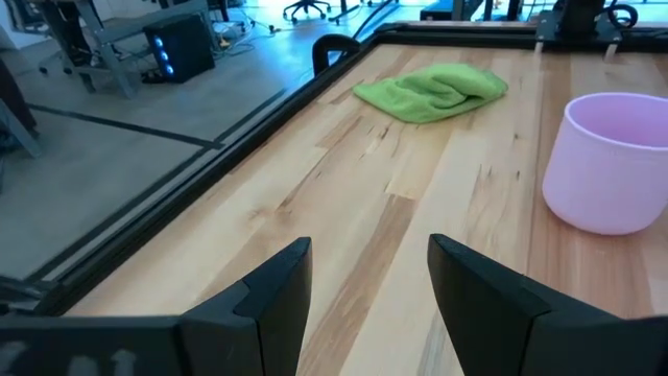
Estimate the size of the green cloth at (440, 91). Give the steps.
Actual size ≈ 17.2 cm
Endpoints: (378, 107), (496, 77)
Size in pixels = √((496 - 378)² + (107 - 77)²) = 122 px
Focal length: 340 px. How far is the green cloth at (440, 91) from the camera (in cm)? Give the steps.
Distance = focal length × actual size / size in pixels = 340 × 17.2 / 122 = 47.9 cm
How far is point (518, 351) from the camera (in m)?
0.062
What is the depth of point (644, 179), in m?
0.228
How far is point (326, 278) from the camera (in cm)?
27.4
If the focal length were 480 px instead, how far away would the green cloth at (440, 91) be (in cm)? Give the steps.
Distance = focal length × actual size / size in pixels = 480 × 17.2 / 122 = 67.7 cm
